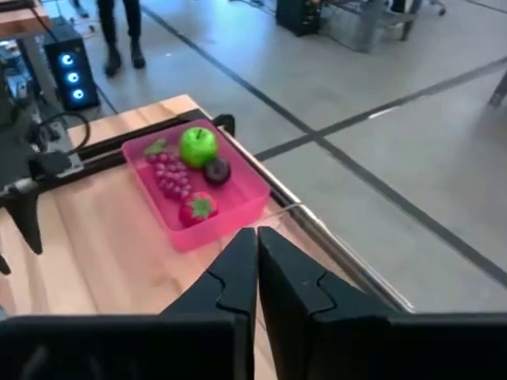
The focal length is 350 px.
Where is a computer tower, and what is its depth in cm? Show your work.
Position in the image: (292, 20)
Opposite edges: (276, 18), (319, 18)
Apparent size = 319 - 276 = 43 px
Physical size: about 45.3 cm
Depth = focal length * physical size / apparent size = 350 * 45.3 / 43 = 368.7 cm
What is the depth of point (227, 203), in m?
0.64
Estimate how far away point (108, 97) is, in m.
2.56
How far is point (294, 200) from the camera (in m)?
0.63
